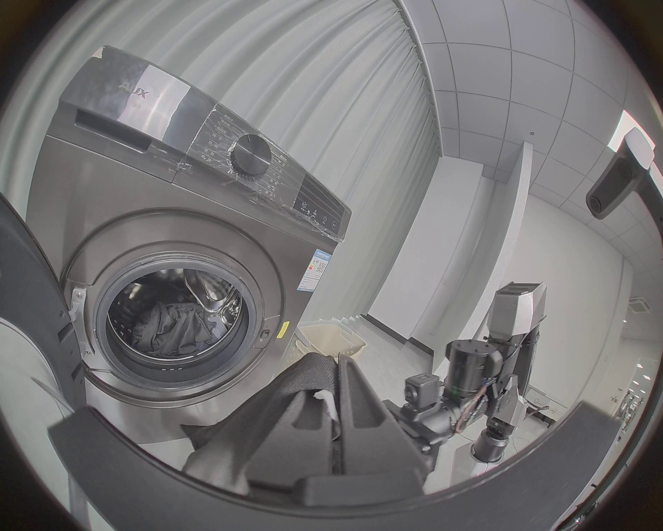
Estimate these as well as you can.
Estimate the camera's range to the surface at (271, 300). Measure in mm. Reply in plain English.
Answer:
The camera sees the surface at (271, 300) at a depth of 386 mm.
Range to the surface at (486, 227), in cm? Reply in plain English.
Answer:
Measured from the camera, the surface at (486, 227) is 197 cm away.
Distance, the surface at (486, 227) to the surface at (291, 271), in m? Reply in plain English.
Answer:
The estimated distance from the surface at (291, 271) to the surface at (486, 227) is 2.81 m.
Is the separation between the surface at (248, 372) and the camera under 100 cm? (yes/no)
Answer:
Yes
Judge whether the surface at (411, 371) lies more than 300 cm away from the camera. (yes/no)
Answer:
No
